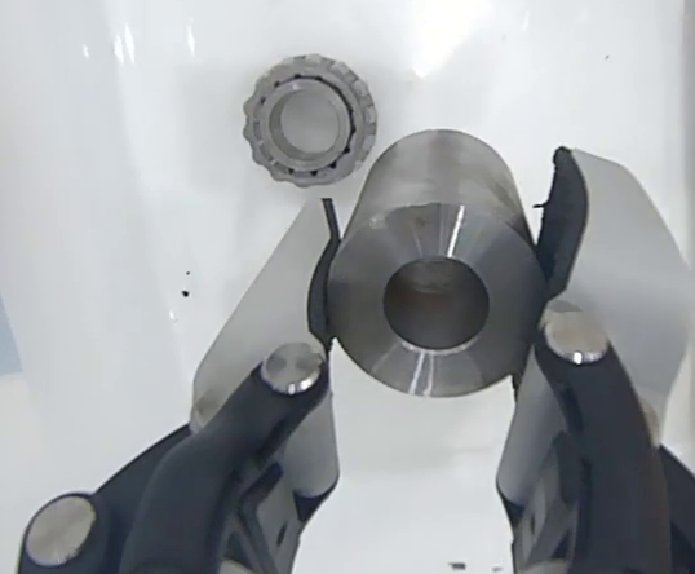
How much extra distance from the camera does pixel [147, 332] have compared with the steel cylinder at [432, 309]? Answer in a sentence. Pixel [147, 332] is more remote from the camera than the steel cylinder at [432, 309] by 10.1 cm.
